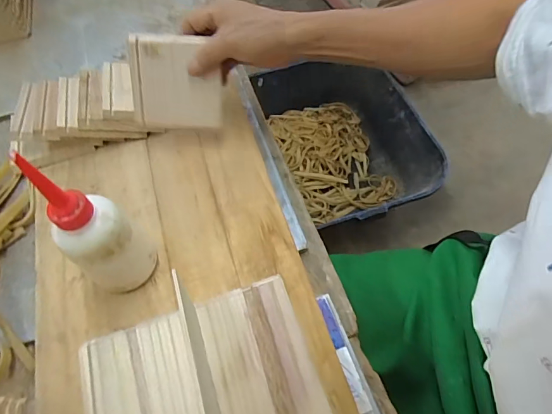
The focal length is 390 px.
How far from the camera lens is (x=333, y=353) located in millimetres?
337

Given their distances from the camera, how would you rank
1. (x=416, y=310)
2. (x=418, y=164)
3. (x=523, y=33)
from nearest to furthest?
(x=523, y=33) → (x=416, y=310) → (x=418, y=164)

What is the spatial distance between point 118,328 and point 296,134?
0.971 m

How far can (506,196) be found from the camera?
1162mm

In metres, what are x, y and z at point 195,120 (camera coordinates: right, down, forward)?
(-0.090, -0.096, 0.434)

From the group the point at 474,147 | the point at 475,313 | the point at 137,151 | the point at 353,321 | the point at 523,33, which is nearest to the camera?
the point at 523,33

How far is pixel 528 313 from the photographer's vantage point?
0.713 feet

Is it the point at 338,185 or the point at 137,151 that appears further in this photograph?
the point at 338,185

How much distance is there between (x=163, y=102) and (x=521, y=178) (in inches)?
44.86

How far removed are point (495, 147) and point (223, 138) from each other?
1.081 meters

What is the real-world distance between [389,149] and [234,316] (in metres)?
0.995

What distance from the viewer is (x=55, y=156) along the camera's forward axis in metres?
0.460

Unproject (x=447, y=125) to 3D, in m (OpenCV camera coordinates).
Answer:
(0.545, -0.260, 1.236)

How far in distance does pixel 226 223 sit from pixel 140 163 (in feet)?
0.436

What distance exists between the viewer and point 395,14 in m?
0.361

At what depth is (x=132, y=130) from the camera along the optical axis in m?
0.456

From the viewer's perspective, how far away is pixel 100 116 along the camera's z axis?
0.443m

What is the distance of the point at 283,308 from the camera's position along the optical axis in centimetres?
34.9

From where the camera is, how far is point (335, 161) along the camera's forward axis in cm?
122.1

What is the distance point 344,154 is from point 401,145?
17.5cm

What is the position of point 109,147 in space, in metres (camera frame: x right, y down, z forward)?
(-0.198, -0.071, 0.464)

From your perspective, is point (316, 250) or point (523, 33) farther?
point (316, 250)

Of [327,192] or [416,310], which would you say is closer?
[416,310]
